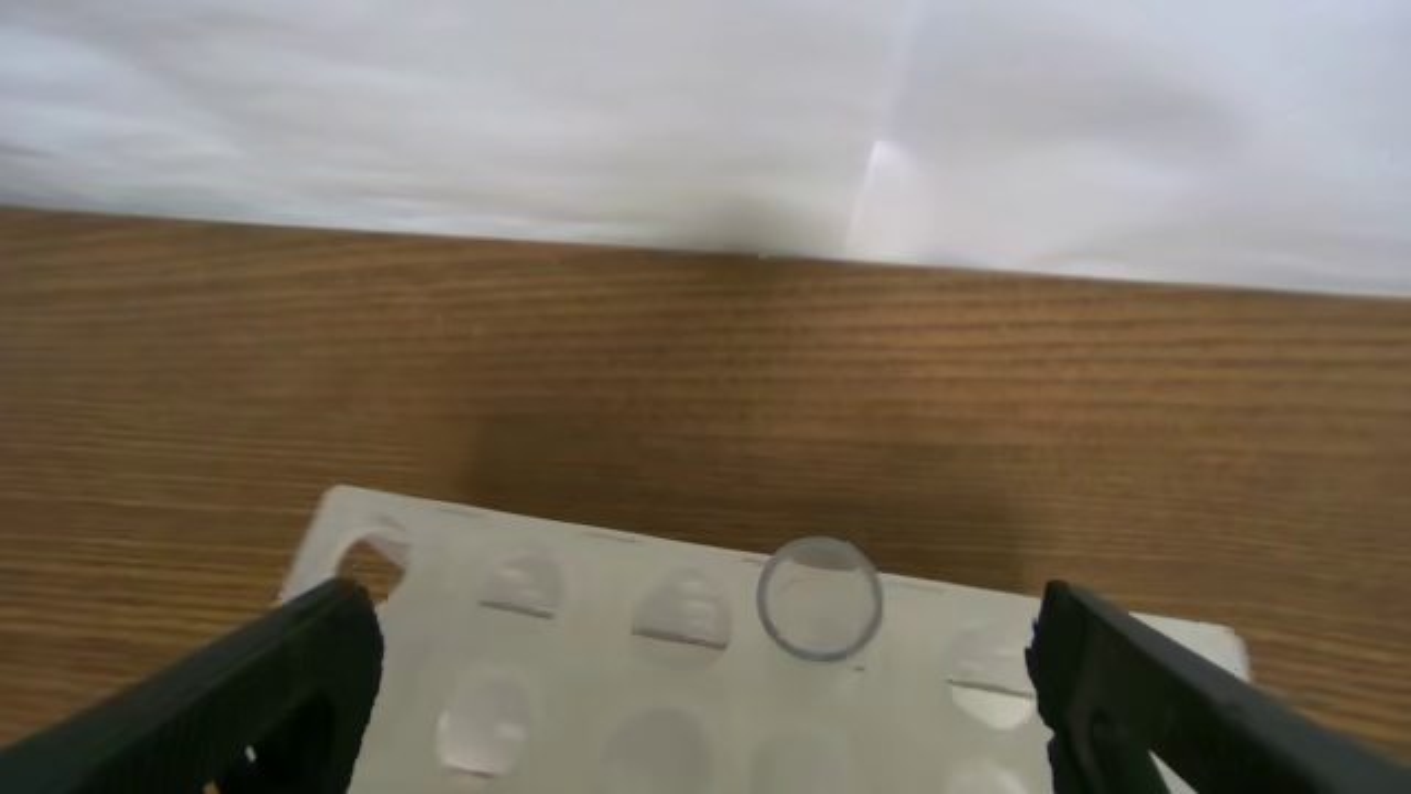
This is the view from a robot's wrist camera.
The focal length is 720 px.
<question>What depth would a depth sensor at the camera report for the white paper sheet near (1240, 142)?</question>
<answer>Around 9.0 inches</answer>
